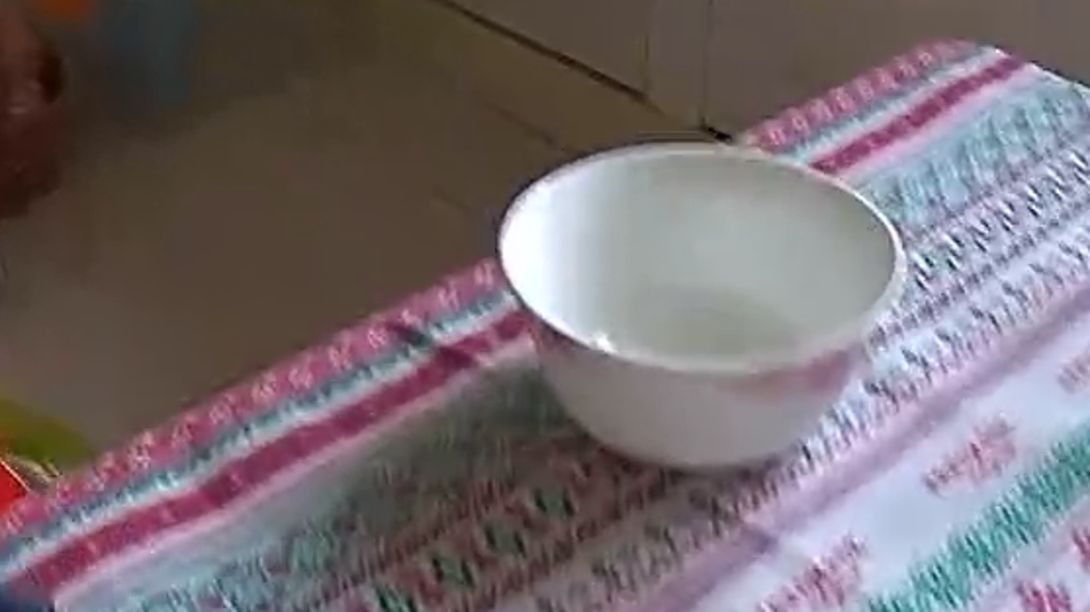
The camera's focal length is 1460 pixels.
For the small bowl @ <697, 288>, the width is 4.3 in.
